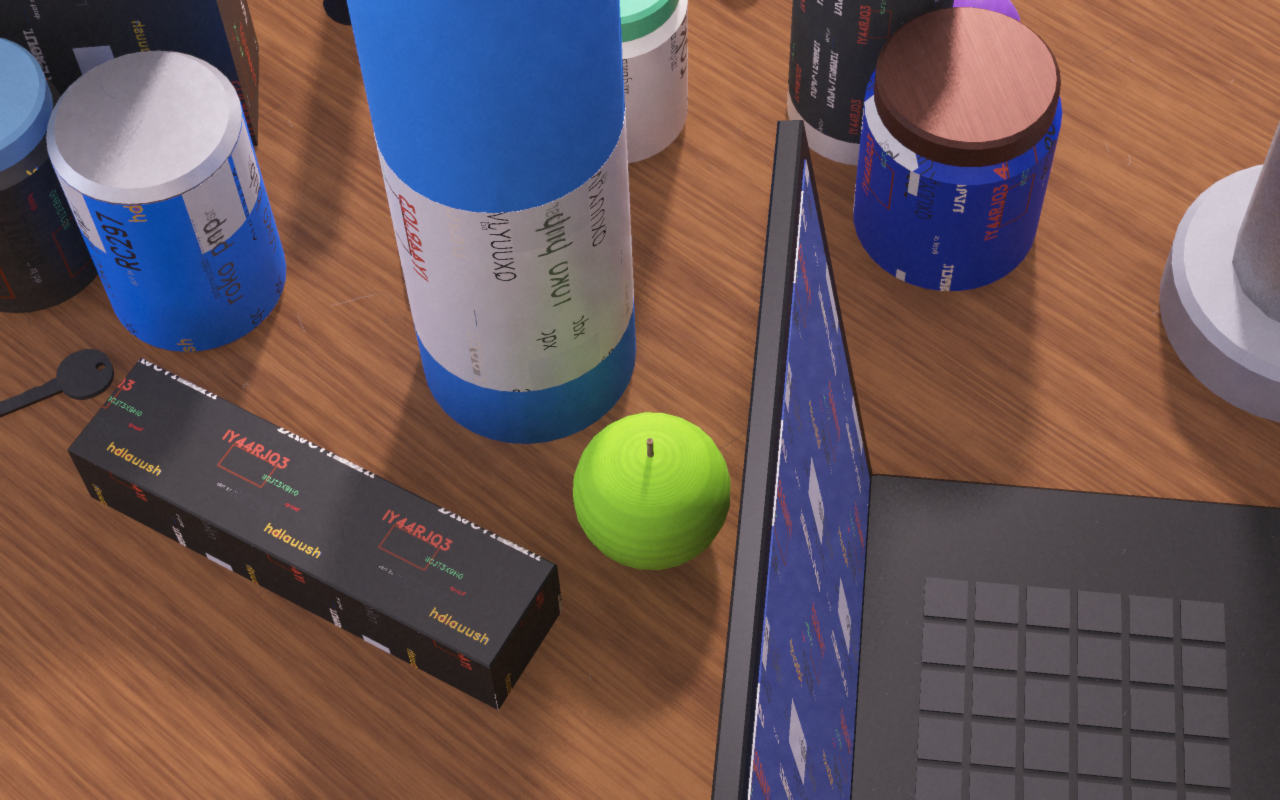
What depth does the camera see the can located at (169, 199) at? 78.3 centimetres
Length of the straight line joining pixel (617, 356) and the box located at (320, 531)? 13.6 centimetres
Along the viewing direction, how far away is the jar located at (956, 148)? 79.8 centimetres
What depth would a depth sensor at the camera report for the key located at (68, 381)? 86.4 centimetres
how far away is the box located at (320, 531) from the camera in this shot 78.4 centimetres
How far away from the viewer does pixel (953, 535) sit? 80.7 centimetres
depth from camera for pixel (672, 741) 77.9 centimetres
